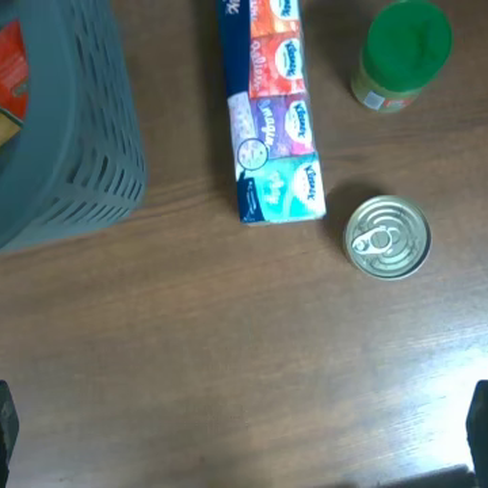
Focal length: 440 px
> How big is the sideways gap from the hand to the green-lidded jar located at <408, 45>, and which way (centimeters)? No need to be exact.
13 cm right.
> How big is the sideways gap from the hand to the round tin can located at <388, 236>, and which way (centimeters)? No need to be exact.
13 cm right.
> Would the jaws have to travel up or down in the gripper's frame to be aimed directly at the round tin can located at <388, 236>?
Down.
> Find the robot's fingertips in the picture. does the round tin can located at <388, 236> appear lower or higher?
Higher.
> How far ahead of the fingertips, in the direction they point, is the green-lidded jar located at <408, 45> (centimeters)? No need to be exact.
Approximately 31 cm.
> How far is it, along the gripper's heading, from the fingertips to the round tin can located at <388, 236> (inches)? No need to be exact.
Approximately 11 in.
